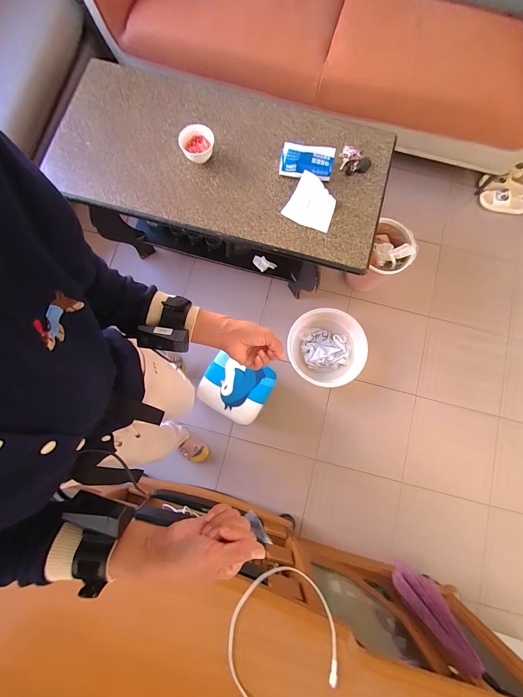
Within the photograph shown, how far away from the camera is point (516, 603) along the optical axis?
110.5 centimetres

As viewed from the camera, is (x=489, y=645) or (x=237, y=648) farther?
(x=489, y=645)

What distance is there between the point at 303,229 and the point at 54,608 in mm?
1220

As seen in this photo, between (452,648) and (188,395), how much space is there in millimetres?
994

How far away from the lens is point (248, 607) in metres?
0.579

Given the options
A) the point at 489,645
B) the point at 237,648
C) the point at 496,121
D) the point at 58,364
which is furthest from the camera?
the point at 496,121

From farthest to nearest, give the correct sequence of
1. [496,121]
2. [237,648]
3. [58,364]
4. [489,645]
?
[496,121], [489,645], [237,648], [58,364]

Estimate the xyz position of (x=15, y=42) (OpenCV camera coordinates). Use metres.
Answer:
(-1.049, -1.296, 1.269)

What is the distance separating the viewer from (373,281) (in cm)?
139.9

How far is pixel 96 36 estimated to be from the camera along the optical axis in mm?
1223

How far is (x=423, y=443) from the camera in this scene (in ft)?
4.132

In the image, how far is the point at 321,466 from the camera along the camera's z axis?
1.229m

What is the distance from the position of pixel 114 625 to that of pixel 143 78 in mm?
1682

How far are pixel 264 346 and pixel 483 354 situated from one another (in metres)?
1.378

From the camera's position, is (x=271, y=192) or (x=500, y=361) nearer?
(x=271, y=192)

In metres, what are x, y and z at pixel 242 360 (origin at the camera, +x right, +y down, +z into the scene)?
(-0.032, 0.021, 0.461)

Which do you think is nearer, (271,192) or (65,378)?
(65,378)

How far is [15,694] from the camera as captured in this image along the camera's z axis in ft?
1.826

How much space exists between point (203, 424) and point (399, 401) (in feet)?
2.996

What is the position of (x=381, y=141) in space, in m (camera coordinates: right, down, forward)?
(0.427, -0.734, 1.050)

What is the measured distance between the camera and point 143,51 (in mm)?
1307

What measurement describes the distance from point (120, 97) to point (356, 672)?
178.3 cm

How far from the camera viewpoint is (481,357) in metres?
1.358
